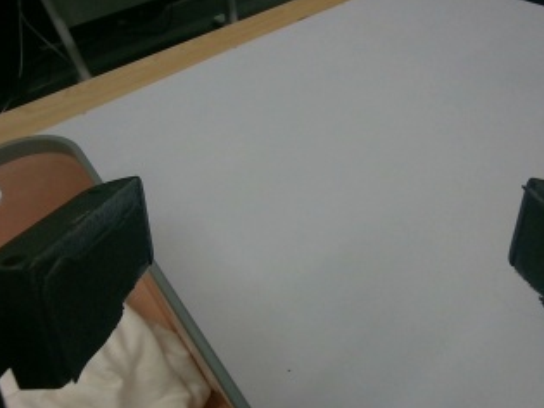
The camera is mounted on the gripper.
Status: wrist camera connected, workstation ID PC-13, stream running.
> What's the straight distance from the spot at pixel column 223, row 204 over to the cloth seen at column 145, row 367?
around 15.1 cm
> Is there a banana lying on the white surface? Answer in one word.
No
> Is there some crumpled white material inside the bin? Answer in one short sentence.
Yes, there is crumpled white material inside the bin.
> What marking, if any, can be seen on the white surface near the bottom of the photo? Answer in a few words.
A tiny dark speck
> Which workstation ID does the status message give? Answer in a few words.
PC-13
